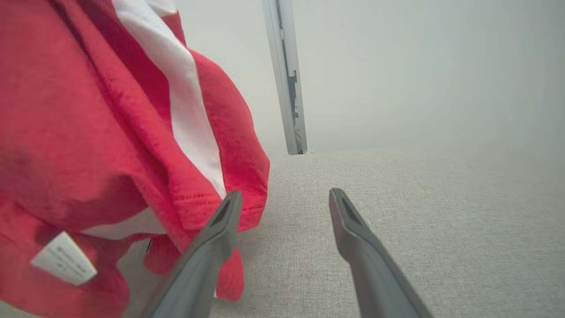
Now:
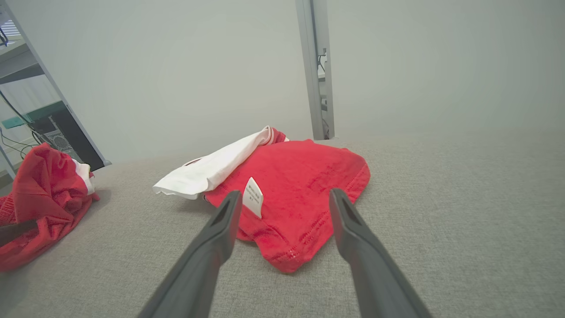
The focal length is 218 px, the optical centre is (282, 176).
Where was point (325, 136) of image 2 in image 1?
[299, 149]
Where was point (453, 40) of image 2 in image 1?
[407, 63]
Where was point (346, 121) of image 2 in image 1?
[317, 135]
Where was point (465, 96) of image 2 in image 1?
[422, 112]
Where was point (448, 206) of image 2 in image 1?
[393, 213]
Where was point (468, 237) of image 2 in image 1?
[407, 240]
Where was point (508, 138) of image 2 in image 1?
[451, 151]
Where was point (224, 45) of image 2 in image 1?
hidden
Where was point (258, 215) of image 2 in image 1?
hidden
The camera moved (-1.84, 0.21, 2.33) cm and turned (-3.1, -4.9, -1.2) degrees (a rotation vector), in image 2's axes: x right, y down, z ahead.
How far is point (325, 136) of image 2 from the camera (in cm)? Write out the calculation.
In image 1: (299, 149)
Lens distortion: small
Without the rotation = (299, 149) rotated by (3.1, 4.9, 1.2) degrees = (319, 137)
Disparity in x = 319 - 325 = -6 px, too small to triangulate
Estimated depth: about 71.7 cm
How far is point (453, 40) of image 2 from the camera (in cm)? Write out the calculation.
In image 1: (407, 63)
Lens distortion: too large to triangulate
Estimated depth: about 50.3 cm
